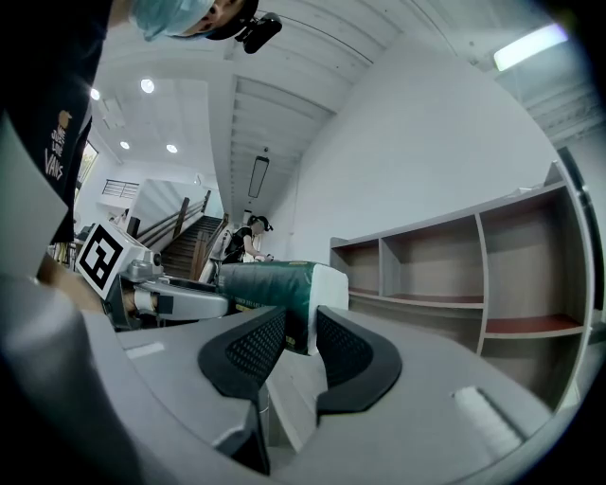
What is the depth value of the point at (360, 248)? (Unit: meters)
=> about 0.705 m
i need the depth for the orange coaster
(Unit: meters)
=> I can't spot any orange coaster.
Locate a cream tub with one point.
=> I don't see any cream tub in this image.
Point to the pack, then give the depth in meters.
=> (279, 290), 0.114 m
